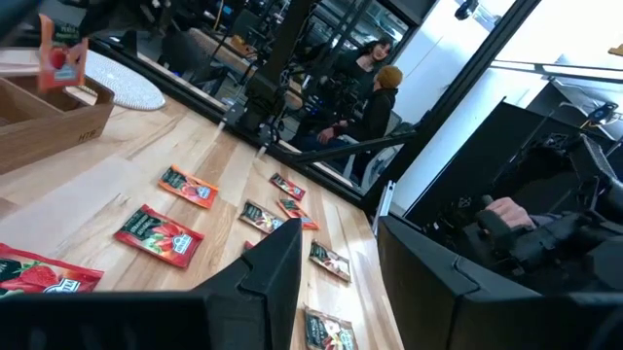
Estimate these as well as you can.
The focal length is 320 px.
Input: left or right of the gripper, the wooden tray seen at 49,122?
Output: Going by the photo, left.
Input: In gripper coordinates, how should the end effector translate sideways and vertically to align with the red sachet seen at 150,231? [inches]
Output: The gripper should go 7.1 in to the left and 4.3 in down.
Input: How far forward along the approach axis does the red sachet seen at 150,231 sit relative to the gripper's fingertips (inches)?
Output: 7.5 in or so.
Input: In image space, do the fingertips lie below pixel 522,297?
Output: No.
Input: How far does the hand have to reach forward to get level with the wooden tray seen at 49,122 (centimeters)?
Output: Approximately 20.5 cm.
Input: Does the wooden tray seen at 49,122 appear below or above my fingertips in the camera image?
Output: The wooden tray seen at 49,122 appears above the fingertips in the camera image.
